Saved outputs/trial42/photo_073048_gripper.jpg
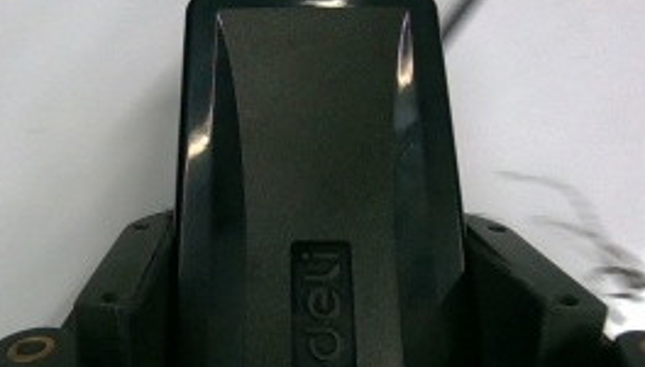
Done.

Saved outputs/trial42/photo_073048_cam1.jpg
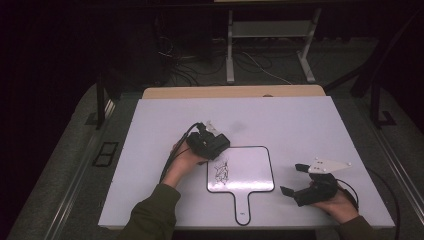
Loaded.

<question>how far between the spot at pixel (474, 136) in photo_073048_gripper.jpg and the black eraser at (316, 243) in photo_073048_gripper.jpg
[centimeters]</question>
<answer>6.7 cm</answer>
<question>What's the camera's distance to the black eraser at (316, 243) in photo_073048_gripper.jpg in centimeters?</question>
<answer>8.1 cm</answer>
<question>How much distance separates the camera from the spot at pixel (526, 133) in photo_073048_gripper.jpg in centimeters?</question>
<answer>13.3 cm</answer>
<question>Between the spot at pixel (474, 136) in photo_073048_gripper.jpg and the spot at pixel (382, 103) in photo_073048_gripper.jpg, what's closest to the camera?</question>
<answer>the spot at pixel (382, 103) in photo_073048_gripper.jpg</answer>
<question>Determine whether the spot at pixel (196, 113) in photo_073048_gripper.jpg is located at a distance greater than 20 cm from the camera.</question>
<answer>no</answer>
